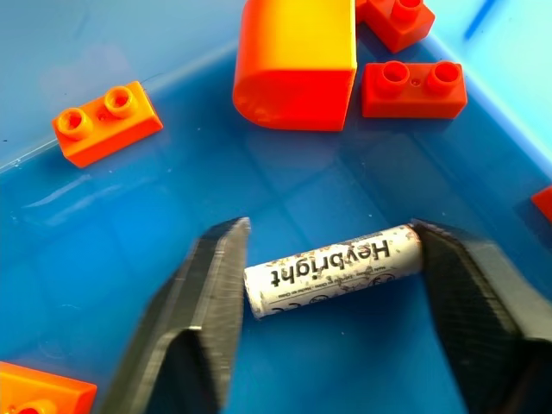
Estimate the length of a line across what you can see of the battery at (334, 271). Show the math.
True size: about 1.4 cm
Edge pixels: (327, 246), (341, 294)
Size in pixels = sqrt((341 - 327)^2 + (294 - 246)^2) = 50 px
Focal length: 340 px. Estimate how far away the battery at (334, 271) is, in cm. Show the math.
Distance from the camera = focal length * true size / size in pixels = 340 * 1.4 / 50 = 9.5 cm
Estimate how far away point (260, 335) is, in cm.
9.9
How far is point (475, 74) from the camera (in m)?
0.12
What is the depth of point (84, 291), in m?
0.11
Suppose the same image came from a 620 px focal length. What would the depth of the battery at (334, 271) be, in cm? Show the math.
Distance from the camera = focal length * true size / size in pixels = 620 * 1.4 / 50 = 17.4 cm
